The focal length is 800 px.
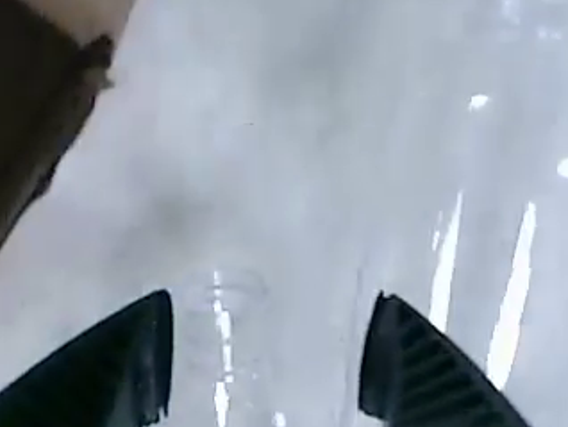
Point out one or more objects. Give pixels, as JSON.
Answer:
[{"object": "clear bottle", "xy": [242, 401]}]

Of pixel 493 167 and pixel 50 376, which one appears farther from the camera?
pixel 493 167

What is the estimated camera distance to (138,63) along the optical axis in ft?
0.516

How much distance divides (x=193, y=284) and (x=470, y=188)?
0.062 meters

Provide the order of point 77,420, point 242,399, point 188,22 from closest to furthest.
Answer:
point 77,420, point 188,22, point 242,399

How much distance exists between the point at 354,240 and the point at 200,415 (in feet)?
0.187

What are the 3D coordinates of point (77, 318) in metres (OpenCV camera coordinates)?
(-0.047, 0.024, 0.180)

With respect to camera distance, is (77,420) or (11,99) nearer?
(77,420)

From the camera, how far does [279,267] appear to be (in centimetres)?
17.3

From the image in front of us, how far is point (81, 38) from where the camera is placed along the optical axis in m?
0.157

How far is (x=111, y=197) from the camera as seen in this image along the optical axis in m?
0.165

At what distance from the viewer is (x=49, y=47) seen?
156 mm

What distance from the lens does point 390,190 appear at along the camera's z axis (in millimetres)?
169

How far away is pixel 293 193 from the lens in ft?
0.549

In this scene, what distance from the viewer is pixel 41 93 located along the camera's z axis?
0.522ft

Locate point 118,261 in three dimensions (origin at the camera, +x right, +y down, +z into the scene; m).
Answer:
(-0.036, 0.010, 0.172)

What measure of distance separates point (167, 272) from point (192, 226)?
0.53 inches

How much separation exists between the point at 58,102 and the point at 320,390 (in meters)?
0.087
